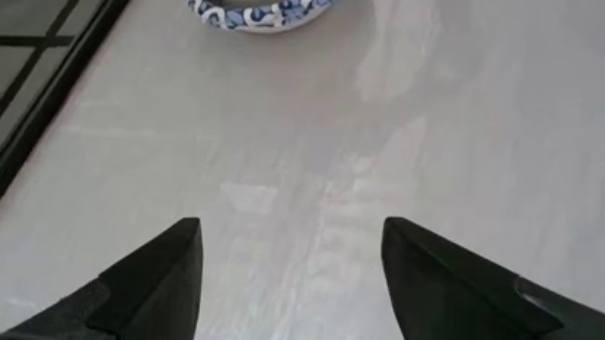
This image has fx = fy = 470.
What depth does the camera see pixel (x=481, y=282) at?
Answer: 7.7 cm
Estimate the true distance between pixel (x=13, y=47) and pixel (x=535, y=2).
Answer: 223.2 cm
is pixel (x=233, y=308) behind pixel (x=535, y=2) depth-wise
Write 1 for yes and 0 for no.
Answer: 0
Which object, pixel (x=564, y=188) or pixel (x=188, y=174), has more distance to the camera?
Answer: pixel (x=188, y=174)
